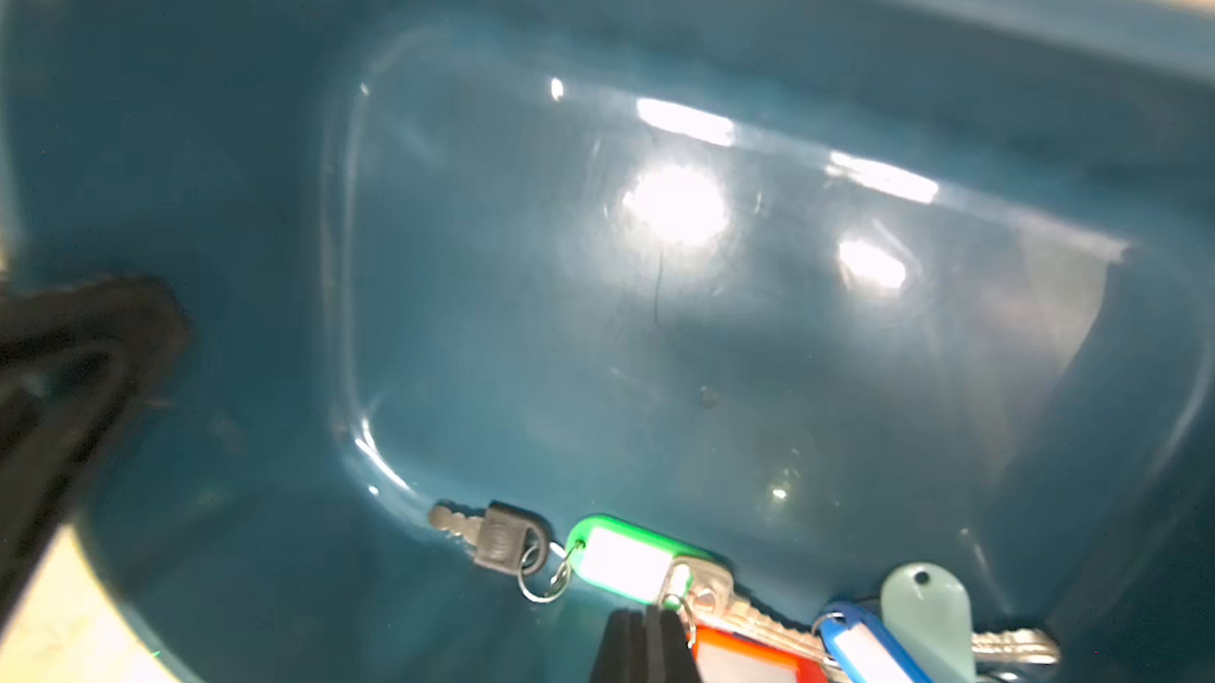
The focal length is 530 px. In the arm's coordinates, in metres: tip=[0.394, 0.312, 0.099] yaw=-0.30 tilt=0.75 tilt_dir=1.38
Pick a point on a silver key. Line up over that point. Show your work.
Silver key: pixel (507, 538)
Spot straight below the gripper: (666, 592)
Offset right in the picture ≈ -0.048 m
Offset up in the picture ≈ 0.013 m
Picture right, in the arm's axes = (cos(yaw), sin(yaw)) = (cos(-0.30), sin(-0.30)) = (0.955, -0.296)
Picture up, in the arm's axes = (-sin(yaw), cos(yaw)) = (0.296, 0.955)
Move = offset right * picture right + offset up * picture up = -0.048 * (0.955, -0.296) + 0.013 * (0.296, 0.955) = (-0.042, 0.027) m
Goal = tip + move = (0.394, 0.312) + (-0.042, 0.027) = (0.352, 0.339) m
Length of the move = sqrt((-0.042)^2 + 0.027^2) = 0.050 m
Lined up to begin with (within 0.02 m)? 0.050 >= 0.02, so no
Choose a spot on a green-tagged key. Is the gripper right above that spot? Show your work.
Green-tagged key: pixel (618, 554)
Spot straight below the gripper: (666, 592)
Offset right in the picture ≈ -0.014 m
Offset up in the picture ≈ 0.009 m
Picture right, in the arm's axes = (cos(yaw), sin(yaw)) = (cos(-0.30), sin(-0.30)) = (0.955, -0.296)
Picture up, in the arm's axes = (-sin(yaw), cos(yaw)) = (0.296, 0.955)
Move = offset right * picture right + offset up * picture up = -0.014 * (0.955, -0.296) + 0.009 * (0.296, 0.955) = (-0.011, 0.013) m
Goal = tip + move = (0.394, 0.312) + (-0.011, 0.013) = (0.383, 0.325) m
Length of the move = sqrt((-0.011)^2 + 0.013^2) = 0.017 m
Lined up (within 0.02 m)? 0.017 < 0.02, so yes
